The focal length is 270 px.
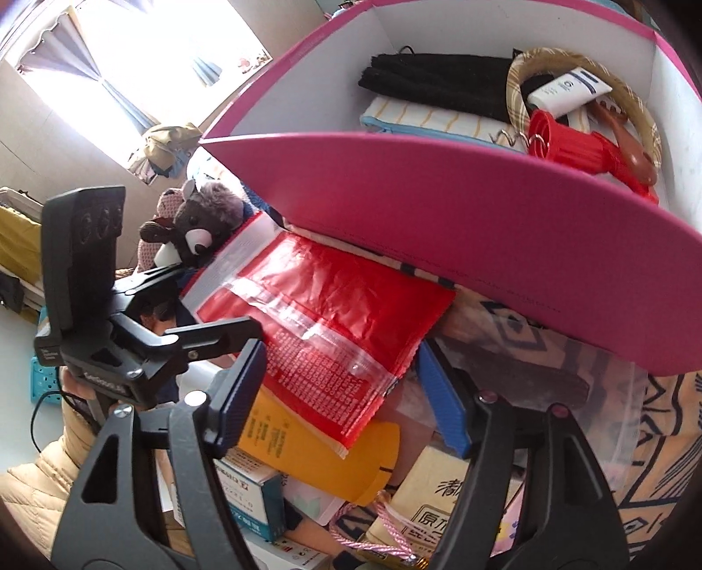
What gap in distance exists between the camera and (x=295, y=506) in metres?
0.12

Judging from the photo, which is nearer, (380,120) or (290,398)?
(290,398)

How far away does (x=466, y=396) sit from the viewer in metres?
0.07

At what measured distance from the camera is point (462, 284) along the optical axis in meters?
0.12

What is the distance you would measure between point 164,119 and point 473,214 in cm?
239.9

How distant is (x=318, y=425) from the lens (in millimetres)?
108

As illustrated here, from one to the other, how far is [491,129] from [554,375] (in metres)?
0.16

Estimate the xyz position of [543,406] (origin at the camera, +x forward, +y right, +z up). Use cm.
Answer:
(8.4, 9.1, -5.8)

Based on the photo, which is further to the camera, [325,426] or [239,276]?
[239,276]

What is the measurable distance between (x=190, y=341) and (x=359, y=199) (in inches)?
4.15

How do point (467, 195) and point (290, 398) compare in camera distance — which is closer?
point (467, 195)

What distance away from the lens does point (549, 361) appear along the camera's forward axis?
0.09 m

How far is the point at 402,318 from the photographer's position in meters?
0.12

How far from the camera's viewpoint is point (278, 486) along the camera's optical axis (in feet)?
0.38

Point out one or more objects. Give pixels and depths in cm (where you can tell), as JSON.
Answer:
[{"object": "yellow pouch", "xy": [316, 447], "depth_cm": 10.9}, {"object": "red bag", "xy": [333, 298], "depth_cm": 14.3}, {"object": "white tube", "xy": [570, 88]}, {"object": "pink box", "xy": [438, 197], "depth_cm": 7.0}, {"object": "medicine carton", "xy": [249, 495], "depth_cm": 10.6}]

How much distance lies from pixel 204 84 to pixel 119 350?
2426 mm

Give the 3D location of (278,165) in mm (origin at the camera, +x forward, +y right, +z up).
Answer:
(109, -27, 48)

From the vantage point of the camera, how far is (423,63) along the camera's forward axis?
181 mm
